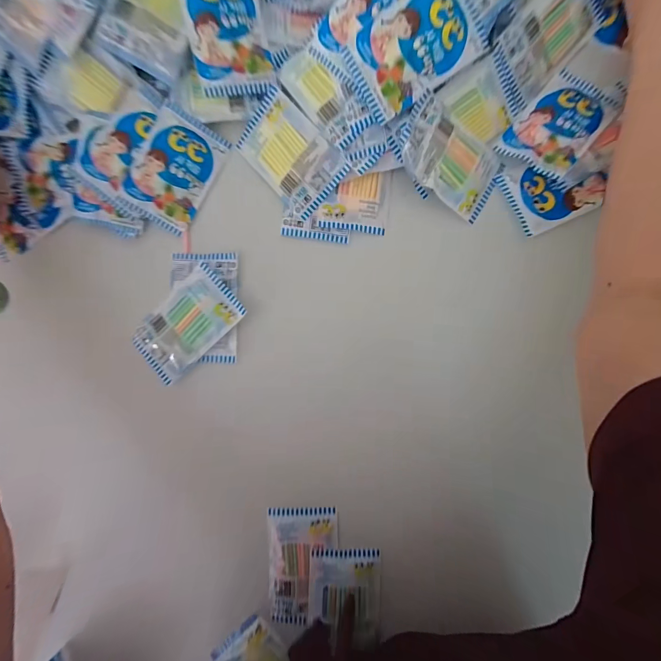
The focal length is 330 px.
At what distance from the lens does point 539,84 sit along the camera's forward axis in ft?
0.996

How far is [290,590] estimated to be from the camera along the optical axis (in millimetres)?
305

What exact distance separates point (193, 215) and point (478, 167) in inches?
10.53

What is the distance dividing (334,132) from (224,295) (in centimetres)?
17.3

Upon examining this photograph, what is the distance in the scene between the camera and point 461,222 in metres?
0.308

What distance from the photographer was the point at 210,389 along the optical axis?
16.59 inches

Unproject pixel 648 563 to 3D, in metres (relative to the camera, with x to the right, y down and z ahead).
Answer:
(0.173, 0.127, 0.180)

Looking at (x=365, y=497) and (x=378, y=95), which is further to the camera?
(x=365, y=497)

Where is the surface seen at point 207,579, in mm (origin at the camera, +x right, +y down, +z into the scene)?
(-144, 292, 389)

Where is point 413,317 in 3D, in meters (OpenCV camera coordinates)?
(0.085, -0.014, 0.338)

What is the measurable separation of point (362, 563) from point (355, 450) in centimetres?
9.7

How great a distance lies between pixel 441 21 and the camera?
0.255m

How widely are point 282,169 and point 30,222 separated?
253mm

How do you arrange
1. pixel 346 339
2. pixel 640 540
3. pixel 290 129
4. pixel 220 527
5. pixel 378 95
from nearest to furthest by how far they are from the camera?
pixel 640 540, pixel 378 95, pixel 290 129, pixel 346 339, pixel 220 527

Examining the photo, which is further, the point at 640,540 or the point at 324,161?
the point at 324,161

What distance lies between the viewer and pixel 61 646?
0.313 m

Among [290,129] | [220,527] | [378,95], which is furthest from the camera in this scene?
[220,527]

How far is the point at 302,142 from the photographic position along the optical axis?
0.296 meters

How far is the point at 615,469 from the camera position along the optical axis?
7.68 inches

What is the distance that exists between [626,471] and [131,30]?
1.577 feet

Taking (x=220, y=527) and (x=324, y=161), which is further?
(x=220, y=527)

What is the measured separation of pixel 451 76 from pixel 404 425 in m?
0.314

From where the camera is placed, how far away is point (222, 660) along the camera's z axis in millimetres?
307
